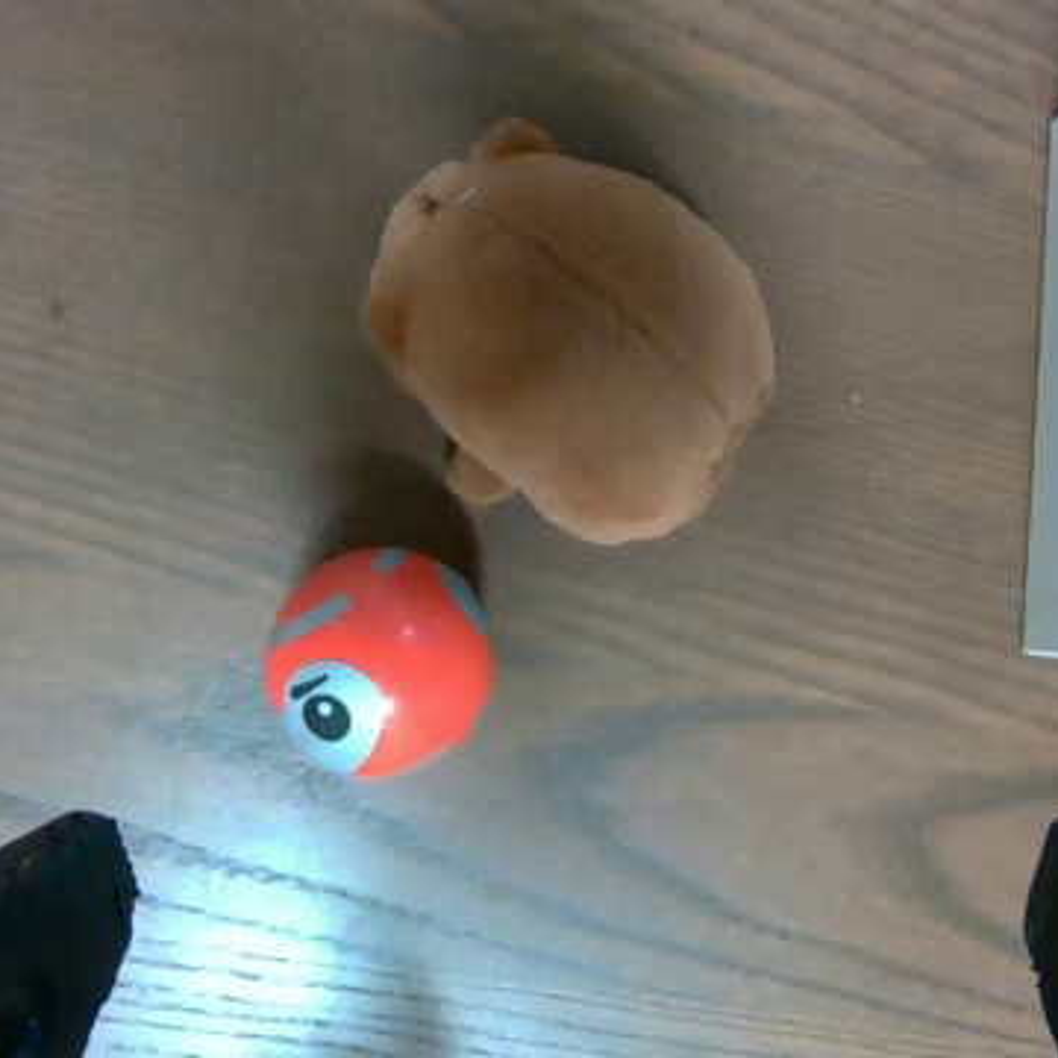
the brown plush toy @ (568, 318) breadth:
10 centimetres
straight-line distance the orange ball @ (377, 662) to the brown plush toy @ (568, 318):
9 centimetres
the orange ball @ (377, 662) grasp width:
5 centimetres
